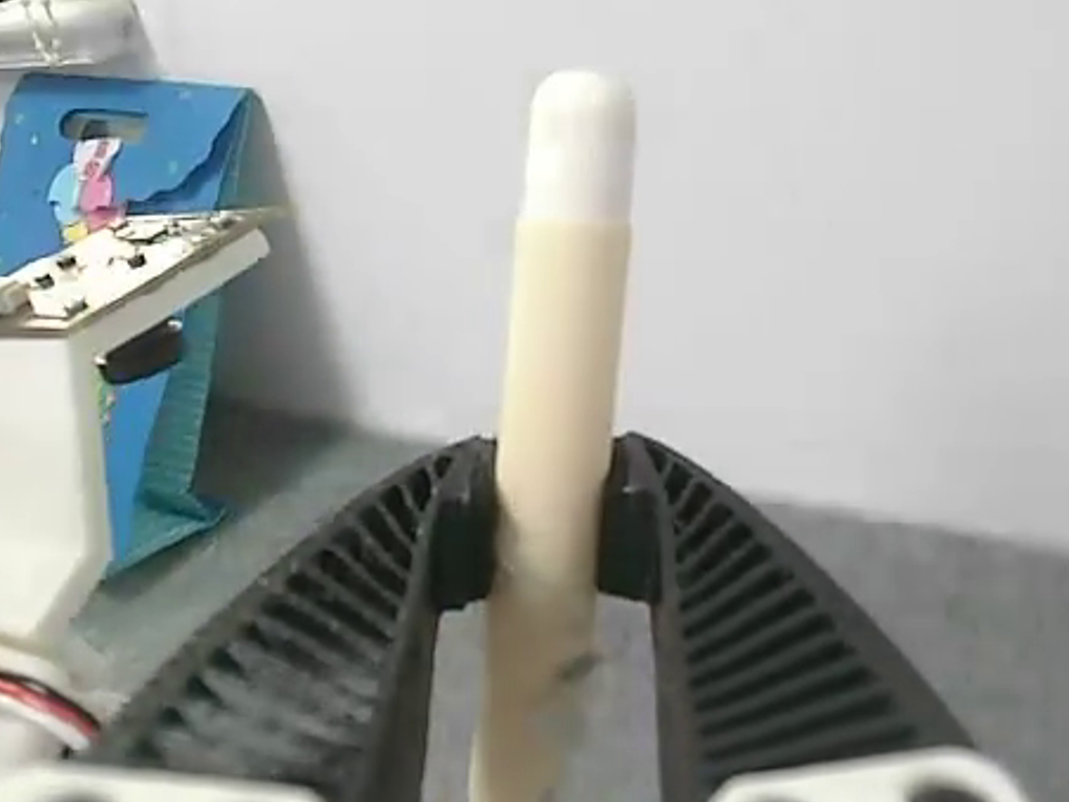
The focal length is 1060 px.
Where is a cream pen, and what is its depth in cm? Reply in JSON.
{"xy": [564, 285], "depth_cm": 12.1}
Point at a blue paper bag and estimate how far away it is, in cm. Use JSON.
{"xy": [171, 427], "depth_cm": 56.0}
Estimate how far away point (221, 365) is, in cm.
70.8
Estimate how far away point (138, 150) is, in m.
0.593
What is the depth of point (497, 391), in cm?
61.0
